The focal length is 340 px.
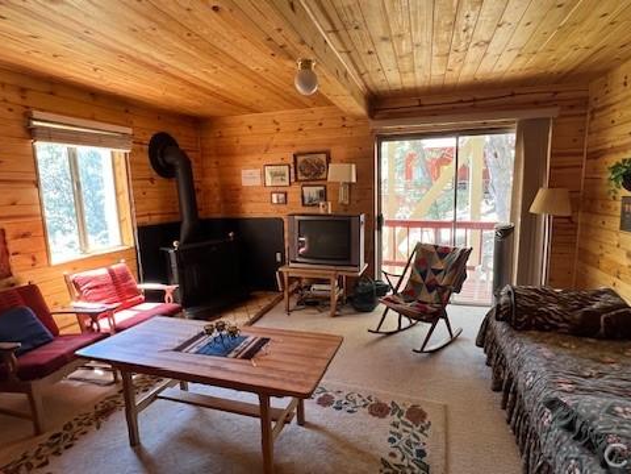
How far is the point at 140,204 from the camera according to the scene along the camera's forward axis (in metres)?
3.90

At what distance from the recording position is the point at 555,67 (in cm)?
291

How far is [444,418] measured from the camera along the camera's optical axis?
2.10 metres

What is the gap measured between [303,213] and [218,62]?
2006mm

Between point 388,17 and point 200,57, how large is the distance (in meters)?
1.35

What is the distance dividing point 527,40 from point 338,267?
2.66 m

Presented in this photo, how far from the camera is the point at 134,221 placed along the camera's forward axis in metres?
3.83

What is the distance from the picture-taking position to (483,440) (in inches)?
75.0

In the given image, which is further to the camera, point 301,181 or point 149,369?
point 301,181

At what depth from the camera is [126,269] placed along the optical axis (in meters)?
3.38

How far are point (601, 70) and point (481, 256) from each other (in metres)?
2.55

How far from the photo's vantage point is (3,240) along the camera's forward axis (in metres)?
2.70

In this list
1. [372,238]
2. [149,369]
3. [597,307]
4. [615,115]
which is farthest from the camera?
[372,238]

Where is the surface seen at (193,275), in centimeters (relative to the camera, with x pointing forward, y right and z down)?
(396, -139, 44)

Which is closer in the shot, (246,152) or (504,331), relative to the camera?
(504,331)

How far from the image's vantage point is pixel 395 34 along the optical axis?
7.39 ft

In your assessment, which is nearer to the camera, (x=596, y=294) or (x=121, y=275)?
(x=596, y=294)

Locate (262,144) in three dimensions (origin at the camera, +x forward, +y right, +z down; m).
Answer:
(4.57, -0.70, -1.23)

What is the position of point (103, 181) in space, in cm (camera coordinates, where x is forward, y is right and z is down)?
(366, -222, -59)

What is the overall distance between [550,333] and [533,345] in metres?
0.25

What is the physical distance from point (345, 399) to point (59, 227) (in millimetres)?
2945

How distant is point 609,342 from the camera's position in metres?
2.02

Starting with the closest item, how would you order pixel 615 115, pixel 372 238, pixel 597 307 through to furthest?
pixel 597 307, pixel 615 115, pixel 372 238
